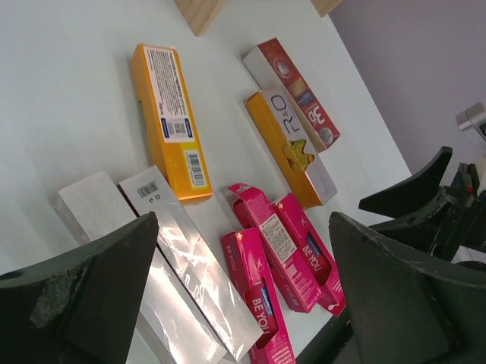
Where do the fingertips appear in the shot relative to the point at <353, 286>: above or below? Above.
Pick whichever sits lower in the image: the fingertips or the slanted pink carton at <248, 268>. The slanted pink carton at <248, 268>.
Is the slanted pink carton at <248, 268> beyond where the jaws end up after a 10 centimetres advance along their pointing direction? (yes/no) No.
